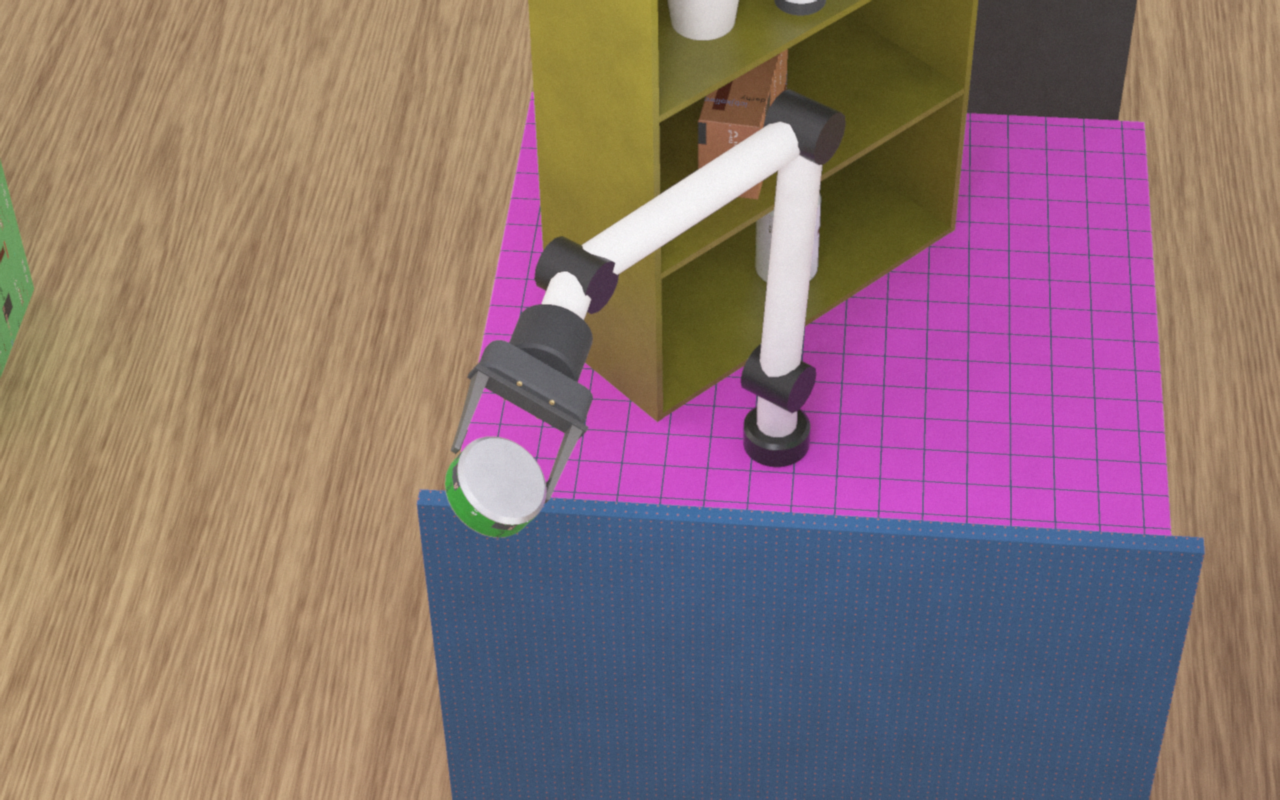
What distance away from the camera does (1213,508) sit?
3.77 m

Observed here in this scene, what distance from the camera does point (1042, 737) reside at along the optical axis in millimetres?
2660

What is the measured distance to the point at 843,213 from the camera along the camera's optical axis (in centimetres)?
293.0

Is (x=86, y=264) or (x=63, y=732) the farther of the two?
(x=86, y=264)

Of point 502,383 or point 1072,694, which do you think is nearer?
point 502,383

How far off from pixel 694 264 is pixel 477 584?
0.51 m

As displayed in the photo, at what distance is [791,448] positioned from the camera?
2644 millimetres

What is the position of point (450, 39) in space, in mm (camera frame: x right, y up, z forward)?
(-344, 655, 4577)

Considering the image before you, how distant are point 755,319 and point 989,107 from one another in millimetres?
792

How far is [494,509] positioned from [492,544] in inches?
14.50

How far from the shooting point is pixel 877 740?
2.69 meters

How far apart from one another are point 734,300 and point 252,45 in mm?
1993

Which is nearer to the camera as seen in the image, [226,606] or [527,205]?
[527,205]

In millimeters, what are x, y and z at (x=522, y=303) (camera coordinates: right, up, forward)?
(-133, 109, 2845)

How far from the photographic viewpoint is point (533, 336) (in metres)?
2.26

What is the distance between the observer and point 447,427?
12.818 feet

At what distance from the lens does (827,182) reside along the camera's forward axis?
2968 mm

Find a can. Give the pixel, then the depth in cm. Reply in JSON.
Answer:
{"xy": [495, 487], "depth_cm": 216.6}
